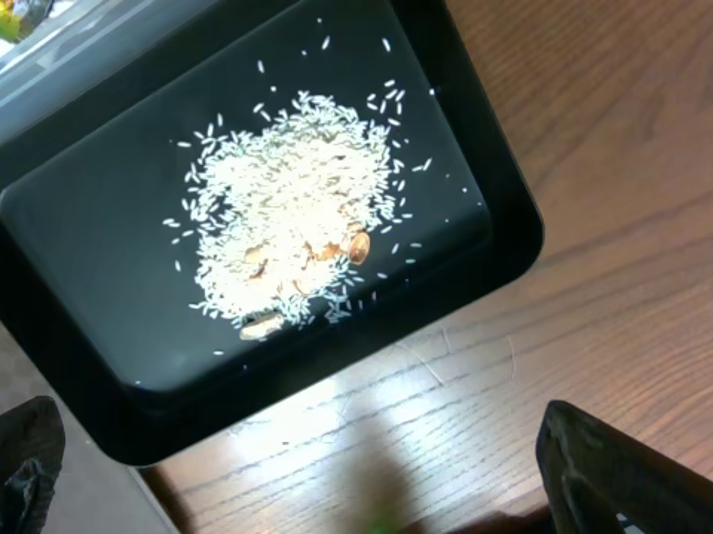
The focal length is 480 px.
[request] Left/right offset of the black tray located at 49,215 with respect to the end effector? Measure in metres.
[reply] left: 0.142 metres
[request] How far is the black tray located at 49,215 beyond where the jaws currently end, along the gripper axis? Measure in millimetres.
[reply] around 191 millimetres
